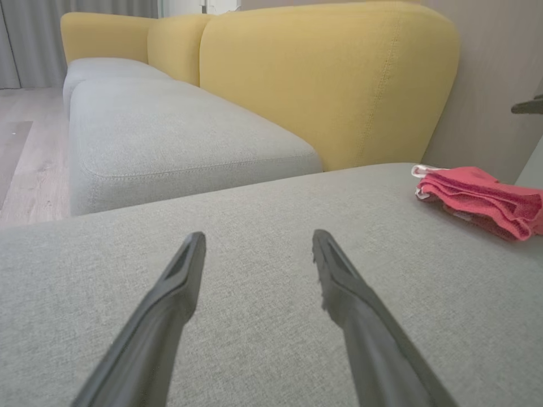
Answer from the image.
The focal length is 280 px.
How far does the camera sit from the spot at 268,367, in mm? Approximately 160 mm
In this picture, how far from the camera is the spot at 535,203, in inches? Approximately 11.9 in
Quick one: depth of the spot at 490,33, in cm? Approximately 69.5 cm
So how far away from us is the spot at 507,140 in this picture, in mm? Approximately 710 mm
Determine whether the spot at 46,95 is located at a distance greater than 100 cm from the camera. Yes
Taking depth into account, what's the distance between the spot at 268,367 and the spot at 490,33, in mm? Approximately 923 mm
